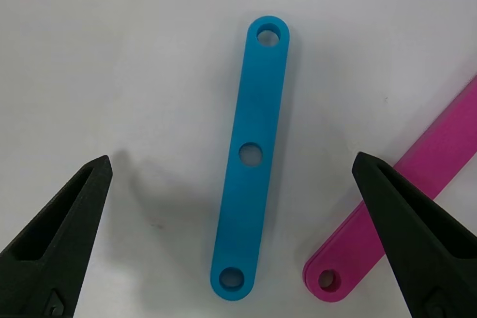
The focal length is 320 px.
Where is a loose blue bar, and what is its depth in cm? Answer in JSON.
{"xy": [250, 159], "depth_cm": 13.3}
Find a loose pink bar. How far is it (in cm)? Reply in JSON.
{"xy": [451, 139], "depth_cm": 12.6}
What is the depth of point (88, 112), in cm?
14.1
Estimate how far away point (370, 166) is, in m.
0.110
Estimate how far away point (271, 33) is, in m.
0.138
